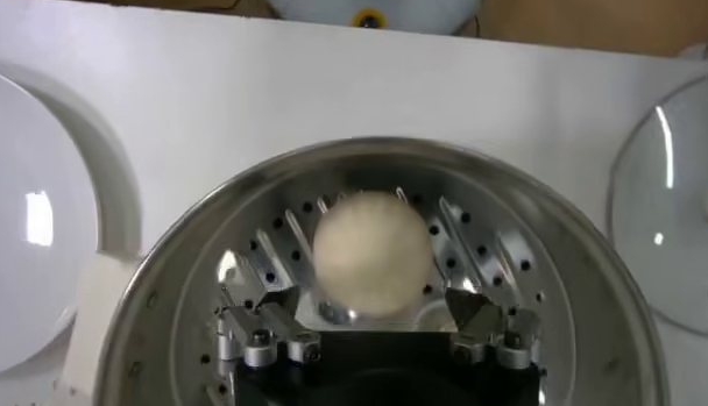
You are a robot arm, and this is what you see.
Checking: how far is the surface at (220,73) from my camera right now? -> That's 398 millimetres.
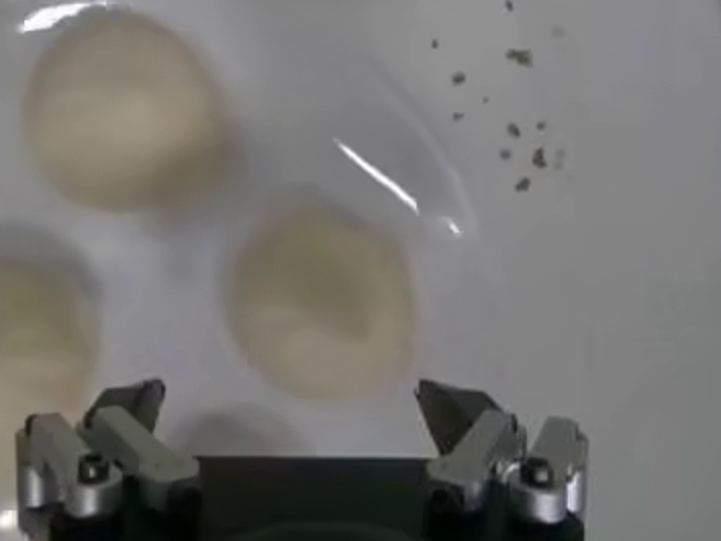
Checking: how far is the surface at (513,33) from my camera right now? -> That's 370 millimetres.
